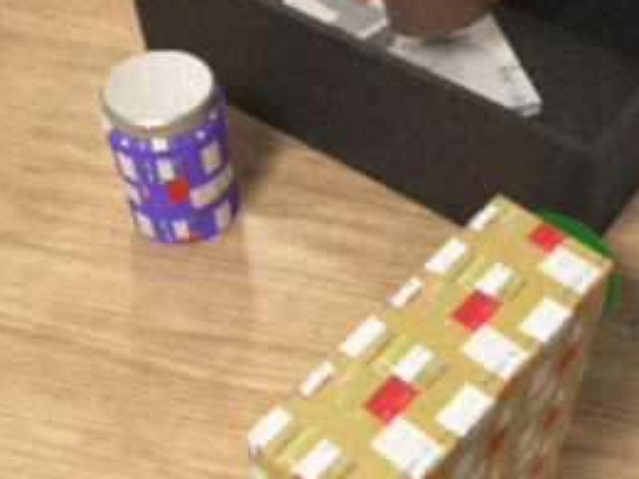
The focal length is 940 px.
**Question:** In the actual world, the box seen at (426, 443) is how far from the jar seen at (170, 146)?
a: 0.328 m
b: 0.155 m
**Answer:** a

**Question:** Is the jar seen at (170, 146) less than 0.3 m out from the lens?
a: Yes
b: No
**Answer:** b

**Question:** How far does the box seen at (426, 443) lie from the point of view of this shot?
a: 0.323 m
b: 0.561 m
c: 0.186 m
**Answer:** a

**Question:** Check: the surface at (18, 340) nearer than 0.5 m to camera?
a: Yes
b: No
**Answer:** b

